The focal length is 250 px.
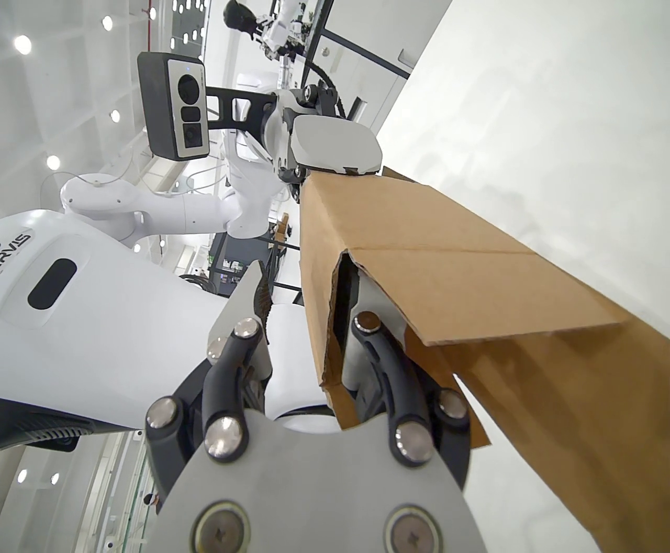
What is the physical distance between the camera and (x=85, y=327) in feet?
0.882

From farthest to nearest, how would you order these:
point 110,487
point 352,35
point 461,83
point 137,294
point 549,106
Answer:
1. point 110,487
2. point 352,35
3. point 461,83
4. point 137,294
5. point 549,106

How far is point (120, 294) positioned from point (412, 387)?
1.231 ft

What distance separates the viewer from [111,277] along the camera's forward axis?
0.314m

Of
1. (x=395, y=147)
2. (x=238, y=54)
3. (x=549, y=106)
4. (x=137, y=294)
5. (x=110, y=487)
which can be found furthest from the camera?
(x=238, y=54)

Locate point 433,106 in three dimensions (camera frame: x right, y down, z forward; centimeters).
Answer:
(19.8, -29.7, 45.3)

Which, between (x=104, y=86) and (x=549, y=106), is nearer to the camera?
(x=549, y=106)

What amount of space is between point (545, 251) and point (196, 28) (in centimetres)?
851.2

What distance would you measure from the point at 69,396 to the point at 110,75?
7617mm

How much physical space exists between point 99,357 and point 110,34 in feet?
24.891

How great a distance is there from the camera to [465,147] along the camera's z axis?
1.185 feet

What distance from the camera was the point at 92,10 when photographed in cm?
392.3

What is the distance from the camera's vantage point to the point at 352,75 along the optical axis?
2.521 feet

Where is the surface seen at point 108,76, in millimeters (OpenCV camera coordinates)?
(-4611, -3989, 4891)

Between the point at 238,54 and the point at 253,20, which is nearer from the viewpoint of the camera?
the point at 253,20

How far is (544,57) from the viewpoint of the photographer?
0.871 feet

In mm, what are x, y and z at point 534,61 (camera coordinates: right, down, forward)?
(254, -249, 277)

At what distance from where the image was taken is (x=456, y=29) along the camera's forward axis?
0.426 metres

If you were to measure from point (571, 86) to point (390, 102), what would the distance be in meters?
0.701

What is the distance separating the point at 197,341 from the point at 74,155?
696.7 centimetres

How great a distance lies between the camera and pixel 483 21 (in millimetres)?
365

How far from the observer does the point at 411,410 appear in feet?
0.207

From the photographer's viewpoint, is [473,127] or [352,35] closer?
[473,127]
